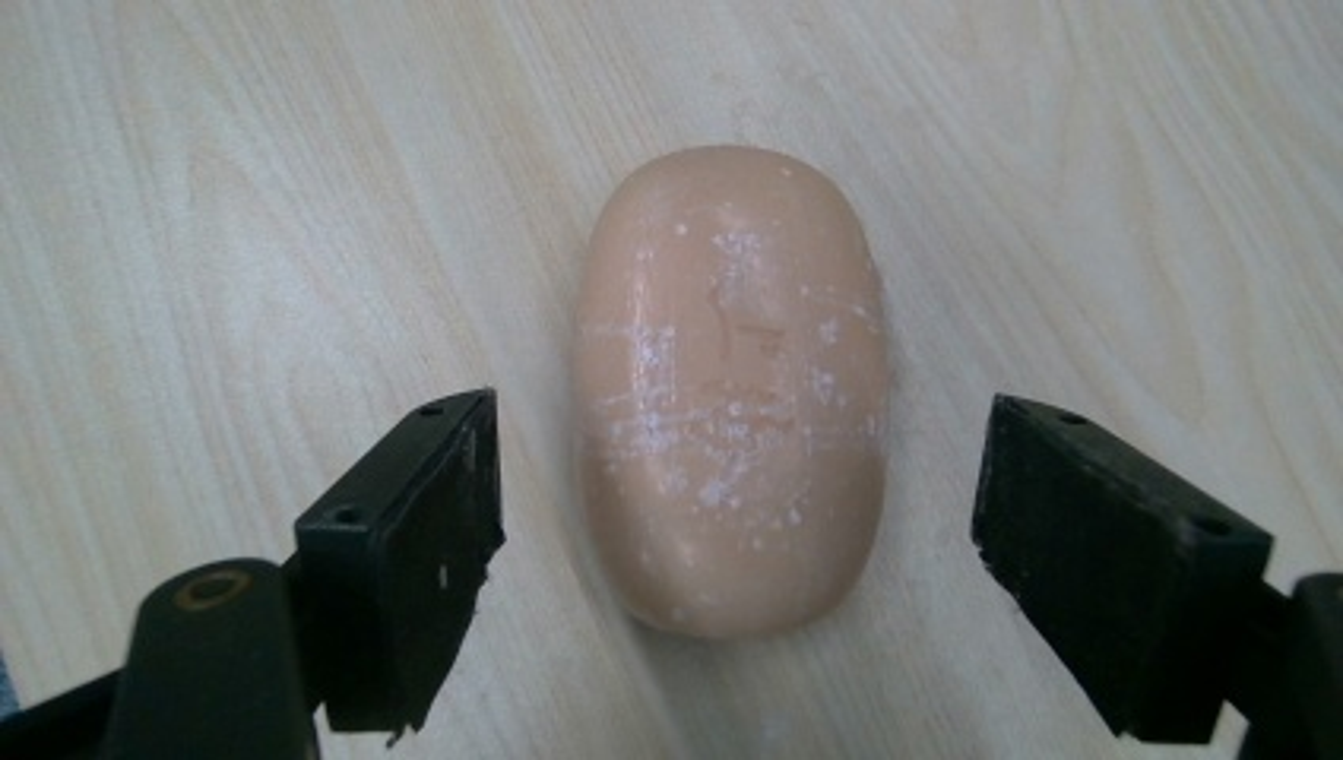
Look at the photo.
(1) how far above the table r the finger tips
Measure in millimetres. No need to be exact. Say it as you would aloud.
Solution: thirty-two millimetres
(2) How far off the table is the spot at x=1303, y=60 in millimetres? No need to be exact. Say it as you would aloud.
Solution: zero millimetres
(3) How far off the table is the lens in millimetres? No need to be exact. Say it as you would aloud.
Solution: one hundred forty-four millimetres
